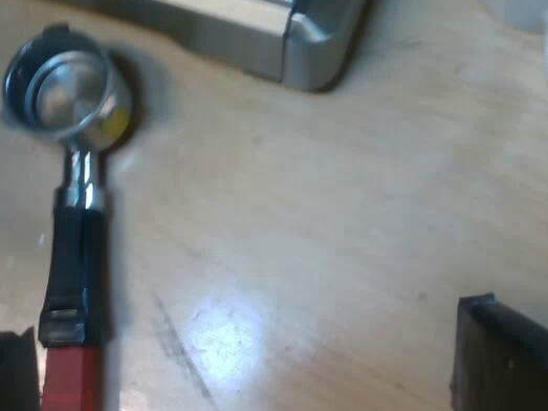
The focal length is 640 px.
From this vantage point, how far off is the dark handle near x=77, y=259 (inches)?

The depth is 12.6 in.

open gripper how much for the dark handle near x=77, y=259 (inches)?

Just about 1.2 in.

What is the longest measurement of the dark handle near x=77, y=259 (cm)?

My estimate is 6.9 cm.

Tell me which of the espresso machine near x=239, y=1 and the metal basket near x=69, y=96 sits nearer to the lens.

The espresso machine is closer.

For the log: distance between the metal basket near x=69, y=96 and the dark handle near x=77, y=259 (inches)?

I'd say 3.5 in.

